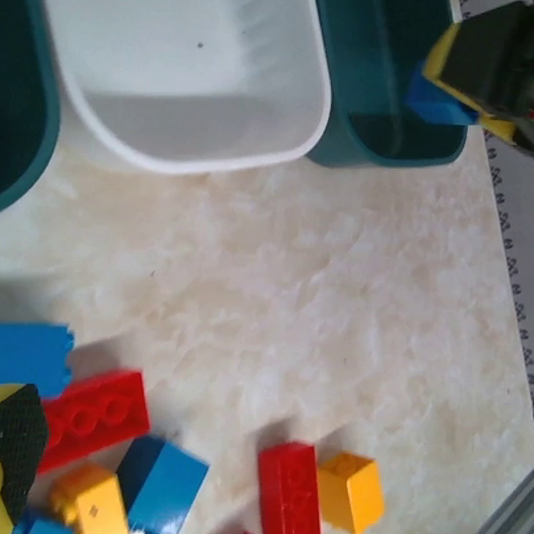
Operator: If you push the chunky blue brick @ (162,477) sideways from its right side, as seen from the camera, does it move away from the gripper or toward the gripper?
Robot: away from the gripper
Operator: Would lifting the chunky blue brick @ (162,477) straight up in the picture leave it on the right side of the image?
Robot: no
